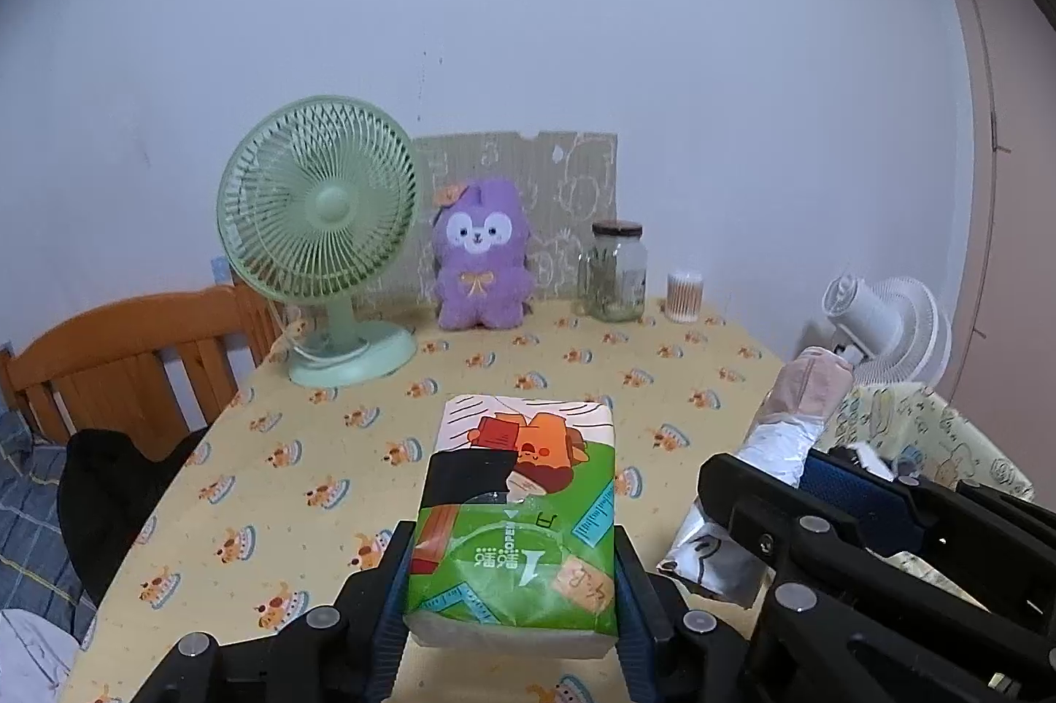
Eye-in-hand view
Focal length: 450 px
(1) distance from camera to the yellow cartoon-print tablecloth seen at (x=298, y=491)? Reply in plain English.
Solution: From the lens, the yellow cartoon-print tablecloth seen at (x=298, y=491) is about 34.4 cm away.
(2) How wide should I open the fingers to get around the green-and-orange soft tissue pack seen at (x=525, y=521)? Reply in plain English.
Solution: The width across the green-and-orange soft tissue pack seen at (x=525, y=521) works out to 4.9 cm.
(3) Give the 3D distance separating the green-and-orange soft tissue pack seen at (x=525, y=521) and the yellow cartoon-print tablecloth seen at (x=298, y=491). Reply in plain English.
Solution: The distance separating the green-and-orange soft tissue pack seen at (x=525, y=521) and the yellow cartoon-print tablecloth seen at (x=298, y=491) is roughly 29.9 cm.
